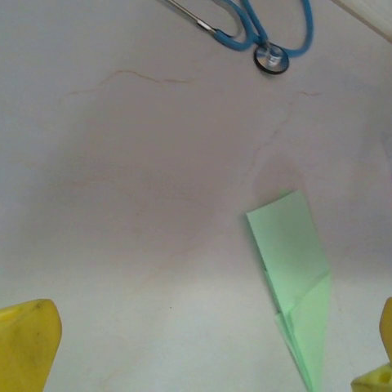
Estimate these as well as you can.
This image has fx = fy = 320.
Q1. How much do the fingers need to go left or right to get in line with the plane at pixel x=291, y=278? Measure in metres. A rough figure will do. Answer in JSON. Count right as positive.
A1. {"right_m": 0.08}

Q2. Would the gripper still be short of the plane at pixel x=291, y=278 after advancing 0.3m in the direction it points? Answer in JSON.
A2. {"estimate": false}

